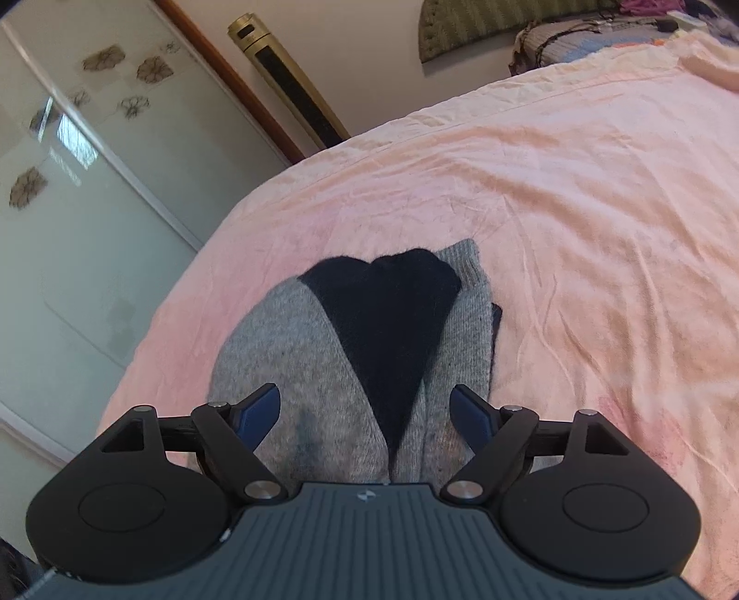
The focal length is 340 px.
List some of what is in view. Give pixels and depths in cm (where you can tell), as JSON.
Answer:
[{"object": "navy panel", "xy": [393, 314]}, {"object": "glass sliding door", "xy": [69, 208]}, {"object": "grey knit", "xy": [287, 351], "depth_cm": 22.0}, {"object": "pink bedsheet", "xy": [578, 194], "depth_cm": 22.3}]

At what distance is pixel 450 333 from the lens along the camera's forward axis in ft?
0.628

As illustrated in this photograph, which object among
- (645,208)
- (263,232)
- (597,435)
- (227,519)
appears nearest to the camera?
(227,519)

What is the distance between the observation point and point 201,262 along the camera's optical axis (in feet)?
2.212

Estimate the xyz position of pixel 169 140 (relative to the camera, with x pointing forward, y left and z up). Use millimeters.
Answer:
(983, 710, 616)

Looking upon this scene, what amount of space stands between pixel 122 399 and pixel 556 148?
72.8 centimetres

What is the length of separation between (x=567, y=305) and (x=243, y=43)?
1.367 m

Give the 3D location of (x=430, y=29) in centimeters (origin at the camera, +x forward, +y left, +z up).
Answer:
(94.8, -23.8, 104.8)

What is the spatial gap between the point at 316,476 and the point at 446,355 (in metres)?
0.094

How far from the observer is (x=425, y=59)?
41.71 inches

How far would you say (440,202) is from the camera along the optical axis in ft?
1.067

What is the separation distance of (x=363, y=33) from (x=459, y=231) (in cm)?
125.4

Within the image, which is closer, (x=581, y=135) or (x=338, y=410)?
(x=338, y=410)

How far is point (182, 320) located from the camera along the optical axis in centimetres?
52.6

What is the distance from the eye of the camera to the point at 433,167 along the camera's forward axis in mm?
377

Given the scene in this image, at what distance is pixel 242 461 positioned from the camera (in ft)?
0.210

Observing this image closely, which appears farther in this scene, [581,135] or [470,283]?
[581,135]

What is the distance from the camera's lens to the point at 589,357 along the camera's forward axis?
0.154m
